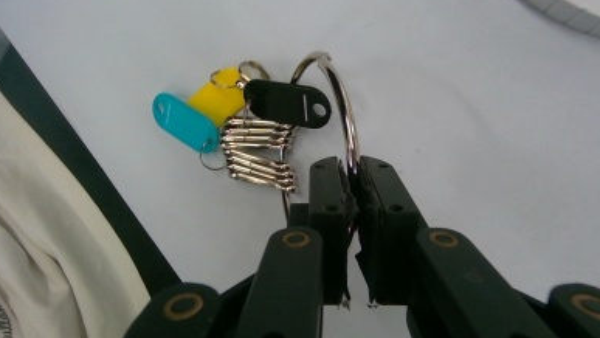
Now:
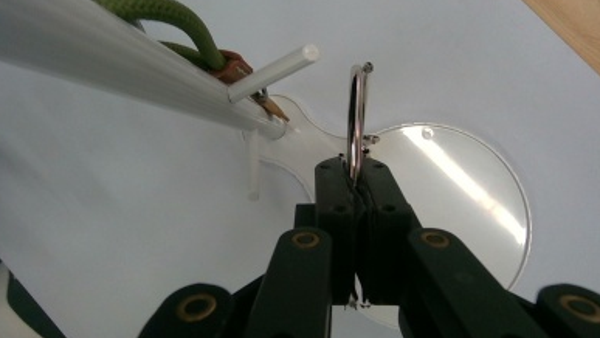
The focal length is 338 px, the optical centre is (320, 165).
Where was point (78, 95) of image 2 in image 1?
out of view
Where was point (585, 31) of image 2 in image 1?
out of view
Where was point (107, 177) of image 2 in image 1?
out of view
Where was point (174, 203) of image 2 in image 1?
out of view
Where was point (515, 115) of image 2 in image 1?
out of view
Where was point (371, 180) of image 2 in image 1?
on the gripper
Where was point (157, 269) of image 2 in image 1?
out of view
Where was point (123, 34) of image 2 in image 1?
out of view
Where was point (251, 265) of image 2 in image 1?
out of view
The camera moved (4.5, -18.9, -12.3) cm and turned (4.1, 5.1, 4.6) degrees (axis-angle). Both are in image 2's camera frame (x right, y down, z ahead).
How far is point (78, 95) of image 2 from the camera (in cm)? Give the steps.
Match in image 1: out of view, so can't triangulate
Depth ≈ 31.3 cm
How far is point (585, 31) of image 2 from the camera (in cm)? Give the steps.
Match in image 1: out of view, so can't triangulate
Depth ≈ 27.3 cm
